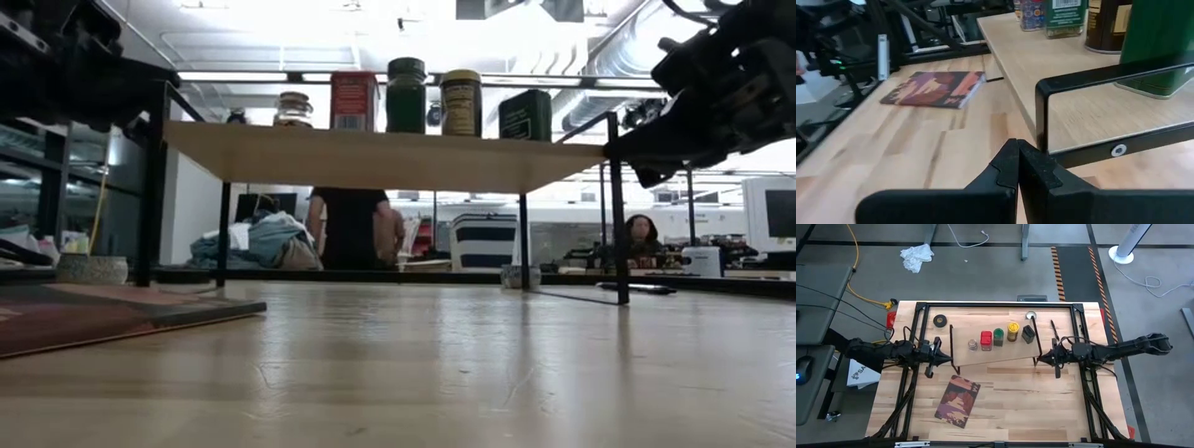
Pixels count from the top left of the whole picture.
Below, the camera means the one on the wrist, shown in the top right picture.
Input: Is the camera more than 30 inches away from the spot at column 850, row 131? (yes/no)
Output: No
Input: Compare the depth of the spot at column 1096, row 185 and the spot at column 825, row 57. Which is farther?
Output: That would be the spot at column 825, row 57.
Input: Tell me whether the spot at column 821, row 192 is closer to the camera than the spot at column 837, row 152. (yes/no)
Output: Yes
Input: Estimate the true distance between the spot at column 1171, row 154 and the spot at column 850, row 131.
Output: About 21 inches, straight-line.
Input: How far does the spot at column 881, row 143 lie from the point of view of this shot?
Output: About 14 inches.
